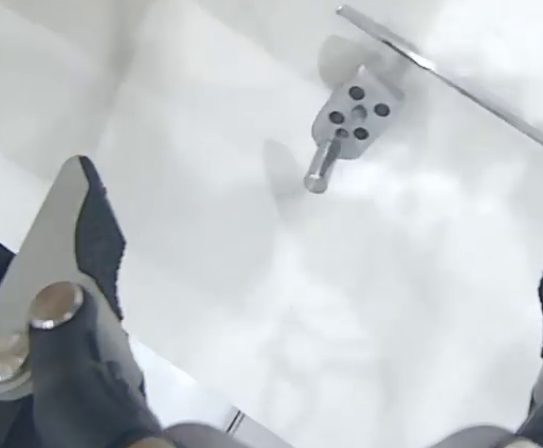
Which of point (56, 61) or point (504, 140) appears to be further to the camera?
point (56, 61)

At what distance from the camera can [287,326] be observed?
0.266 meters

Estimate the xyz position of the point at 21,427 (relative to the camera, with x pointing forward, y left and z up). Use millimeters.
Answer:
(90, 39, -31)

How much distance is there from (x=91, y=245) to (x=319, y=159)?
117 mm

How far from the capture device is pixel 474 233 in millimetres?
215

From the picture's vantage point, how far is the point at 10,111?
0.903ft

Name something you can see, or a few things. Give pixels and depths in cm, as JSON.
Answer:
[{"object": "bracket", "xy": [355, 113], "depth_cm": 19.7}, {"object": "thin rod", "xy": [455, 86], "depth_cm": 19.4}]

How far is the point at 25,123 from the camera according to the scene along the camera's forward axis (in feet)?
0.900

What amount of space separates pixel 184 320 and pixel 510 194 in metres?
0.177

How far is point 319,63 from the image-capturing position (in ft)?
0.692

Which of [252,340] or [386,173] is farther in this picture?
[252,340]

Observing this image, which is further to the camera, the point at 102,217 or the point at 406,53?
the point at 406,53

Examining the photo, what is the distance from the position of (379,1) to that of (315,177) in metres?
0.077

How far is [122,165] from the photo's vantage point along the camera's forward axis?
0.867ft

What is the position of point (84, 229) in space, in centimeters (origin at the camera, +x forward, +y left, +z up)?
(10.5, 3.6, 0.0)

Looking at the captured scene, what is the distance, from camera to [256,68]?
0.727ft

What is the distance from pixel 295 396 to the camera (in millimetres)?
280
